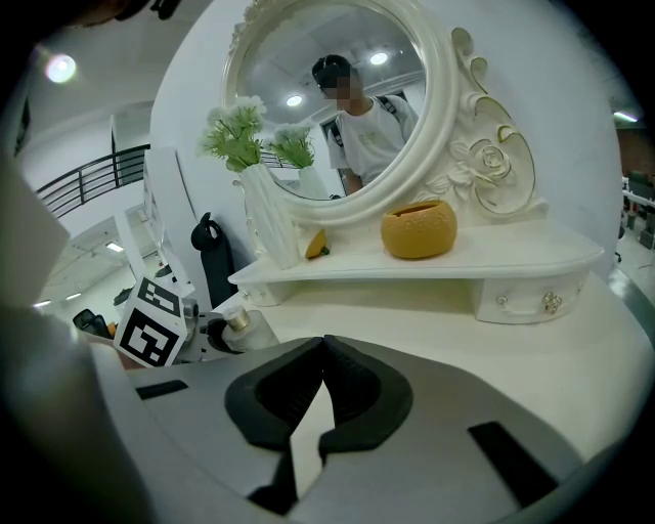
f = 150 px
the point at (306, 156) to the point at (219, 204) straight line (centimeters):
56.0
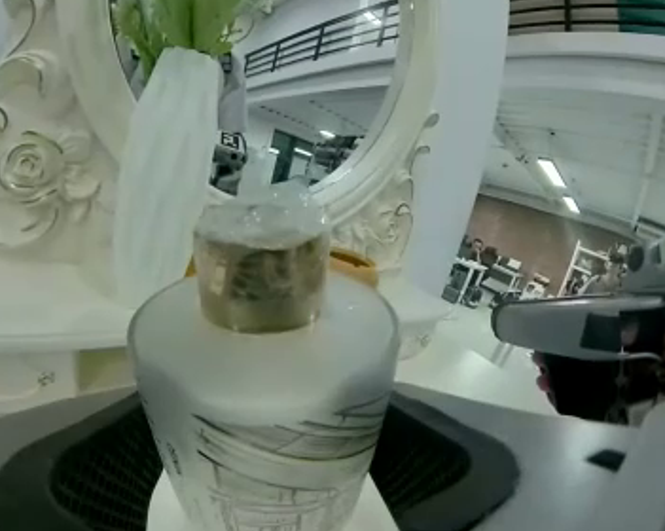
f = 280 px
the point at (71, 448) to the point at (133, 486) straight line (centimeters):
3.6
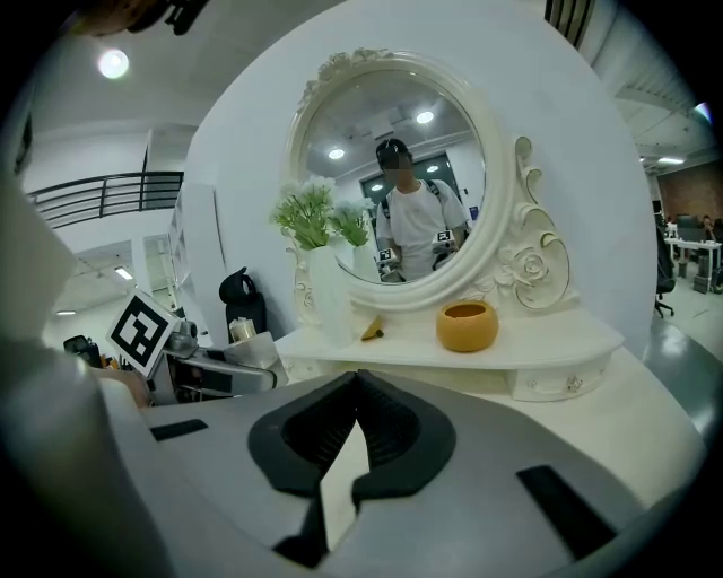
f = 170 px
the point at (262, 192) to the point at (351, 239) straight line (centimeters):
49.9
